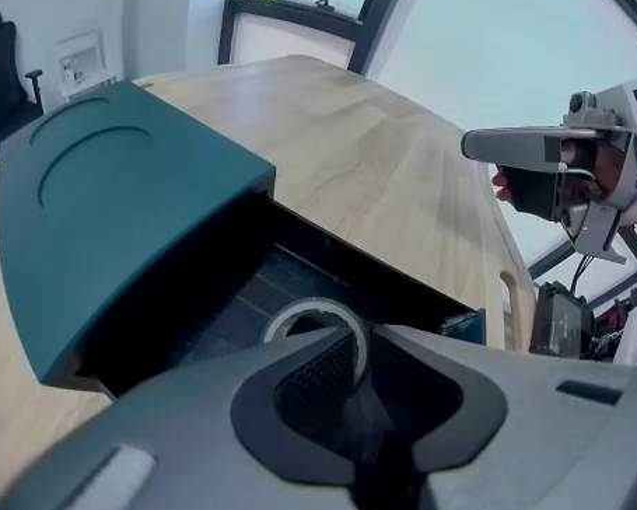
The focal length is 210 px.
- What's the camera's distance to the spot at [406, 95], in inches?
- 32.7 in
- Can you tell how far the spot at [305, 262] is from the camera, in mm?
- 170 mm
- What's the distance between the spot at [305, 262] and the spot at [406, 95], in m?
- 1.140 m
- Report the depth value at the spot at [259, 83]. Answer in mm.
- 358 mm
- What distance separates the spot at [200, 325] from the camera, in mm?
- 134 mm
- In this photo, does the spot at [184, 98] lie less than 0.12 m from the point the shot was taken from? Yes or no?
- no
